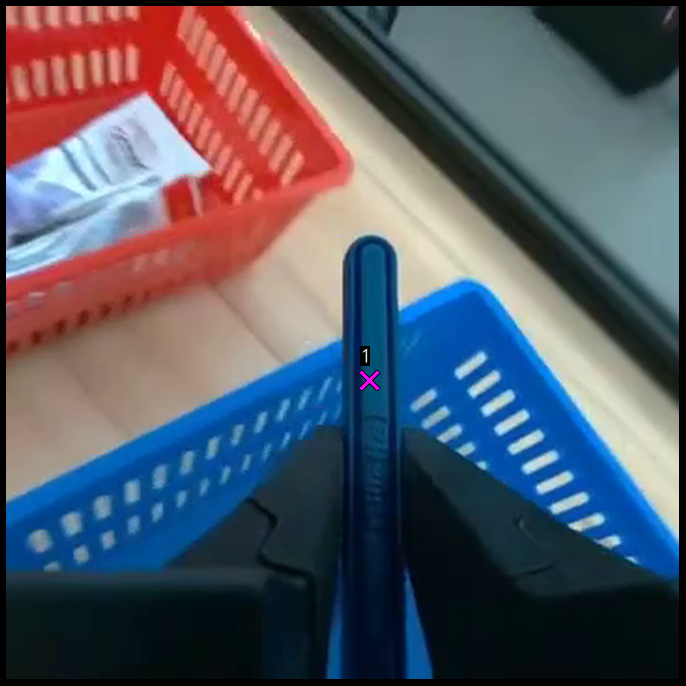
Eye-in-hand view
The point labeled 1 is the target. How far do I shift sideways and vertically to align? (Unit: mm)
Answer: It needs 3 mm left and 16 mm up.
